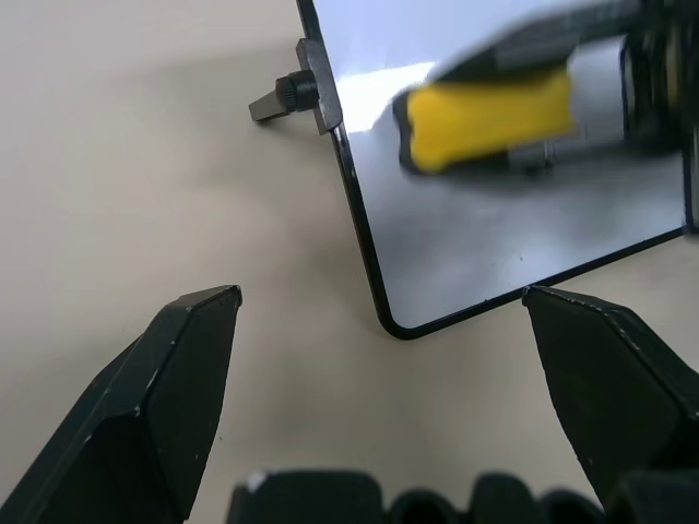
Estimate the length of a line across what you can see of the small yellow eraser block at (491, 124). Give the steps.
Actual size: about 2.8 cm
Opposite edges: (487, 82), (495, 152)
Size in the image = sqrt((495 - 487)^2 + (152 - 82)^2) = 70 px
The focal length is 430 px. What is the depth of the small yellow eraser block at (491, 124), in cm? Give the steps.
Distance from the camera = focal length * actual size / size in the image = 430 * 2.8 / 70 = 17.2 cm
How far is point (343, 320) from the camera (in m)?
0.19
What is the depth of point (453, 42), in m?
0.17
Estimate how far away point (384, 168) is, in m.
0.17
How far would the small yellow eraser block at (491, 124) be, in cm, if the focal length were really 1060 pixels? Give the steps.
Distance from the camera = focal length * actual size / size in the image = 1060 * 2.8 / 70 = 42.4 cm
